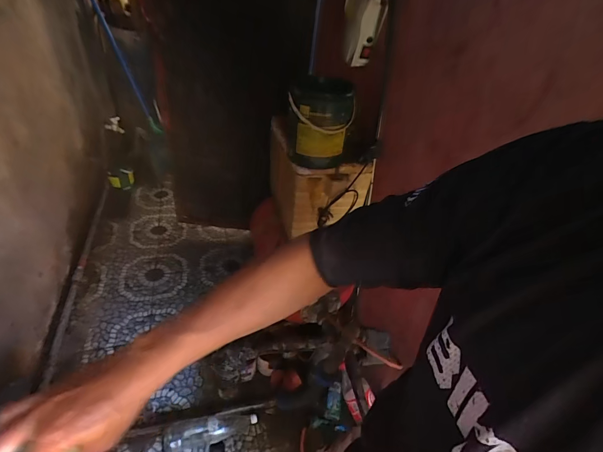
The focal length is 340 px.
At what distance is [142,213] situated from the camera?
231.7 cm

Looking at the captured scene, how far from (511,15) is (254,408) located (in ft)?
4.699

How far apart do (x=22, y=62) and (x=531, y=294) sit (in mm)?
2076

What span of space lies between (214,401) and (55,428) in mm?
1200

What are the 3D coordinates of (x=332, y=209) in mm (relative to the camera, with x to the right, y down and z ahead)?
(95, -49, 1044)

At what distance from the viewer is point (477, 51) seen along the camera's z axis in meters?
0.674

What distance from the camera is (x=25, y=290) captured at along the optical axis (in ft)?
4.445

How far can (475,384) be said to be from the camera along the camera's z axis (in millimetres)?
219

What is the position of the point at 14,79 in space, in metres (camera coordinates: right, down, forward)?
(-1.224, -0.625, 1.451)

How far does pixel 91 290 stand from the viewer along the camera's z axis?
5.655 feet

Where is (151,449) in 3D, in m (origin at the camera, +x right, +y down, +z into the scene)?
(-0.540, 0.808, 1.228)

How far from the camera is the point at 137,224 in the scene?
7.277 feet

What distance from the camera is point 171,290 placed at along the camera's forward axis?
1786mm

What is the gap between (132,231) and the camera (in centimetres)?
217.3

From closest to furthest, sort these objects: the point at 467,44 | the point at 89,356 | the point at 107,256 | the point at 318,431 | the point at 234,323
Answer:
the point at 234,323 → the point at 467,44 → the point at 318,431 → the point at 89,356 → the point at 107,256

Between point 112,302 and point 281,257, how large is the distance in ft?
5.373

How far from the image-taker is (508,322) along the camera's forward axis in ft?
0.680

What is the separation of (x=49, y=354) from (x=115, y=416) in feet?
4.768

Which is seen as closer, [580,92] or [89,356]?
[580,92]

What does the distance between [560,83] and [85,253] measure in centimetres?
211.7

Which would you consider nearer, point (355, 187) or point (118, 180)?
point (355, 187)

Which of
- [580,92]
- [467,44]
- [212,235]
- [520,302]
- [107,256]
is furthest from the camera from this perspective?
[212,235]

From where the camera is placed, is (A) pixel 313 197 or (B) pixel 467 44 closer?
(B) pixel 467 44
